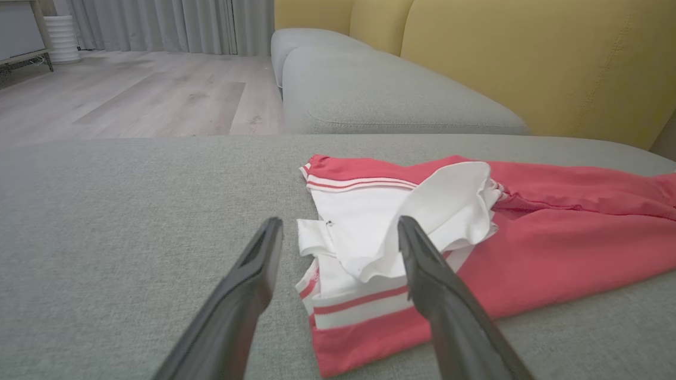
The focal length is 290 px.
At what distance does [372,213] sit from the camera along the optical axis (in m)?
0.214

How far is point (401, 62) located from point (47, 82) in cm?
230.4

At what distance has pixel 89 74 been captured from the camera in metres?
2.094

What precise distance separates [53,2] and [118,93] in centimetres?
177.5

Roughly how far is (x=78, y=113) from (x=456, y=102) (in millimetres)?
1749

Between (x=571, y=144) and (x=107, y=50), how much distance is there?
401.9cm

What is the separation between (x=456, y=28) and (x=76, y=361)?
128.3 cm

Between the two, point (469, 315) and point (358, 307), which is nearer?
point (469, 315)

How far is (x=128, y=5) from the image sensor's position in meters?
2.854

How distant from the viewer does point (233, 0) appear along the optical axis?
9.819 ft

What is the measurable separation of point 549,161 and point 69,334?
47.1 centimetres

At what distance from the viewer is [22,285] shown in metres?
0.159

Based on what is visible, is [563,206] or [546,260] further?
[563,206]

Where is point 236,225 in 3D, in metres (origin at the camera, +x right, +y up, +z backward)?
(-0.075, -0.026, -0.213)

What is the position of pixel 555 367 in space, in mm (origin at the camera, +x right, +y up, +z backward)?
(115, -94, -144)

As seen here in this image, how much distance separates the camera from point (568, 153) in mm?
405

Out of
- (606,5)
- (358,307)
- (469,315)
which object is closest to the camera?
(469,315)

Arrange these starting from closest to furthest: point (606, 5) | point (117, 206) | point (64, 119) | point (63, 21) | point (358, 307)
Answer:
point (358, 307)
point (117, 206)
point (606, 5)
point (64, 119)
point (63, 21)

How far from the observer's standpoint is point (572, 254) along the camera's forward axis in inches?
7.91

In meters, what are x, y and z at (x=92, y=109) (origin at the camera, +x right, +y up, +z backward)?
(-1.274, 0.418, -1.479)

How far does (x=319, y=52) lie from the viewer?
1171mm

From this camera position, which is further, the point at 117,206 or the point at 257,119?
the point at 257,119

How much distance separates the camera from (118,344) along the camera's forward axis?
137 millimetres
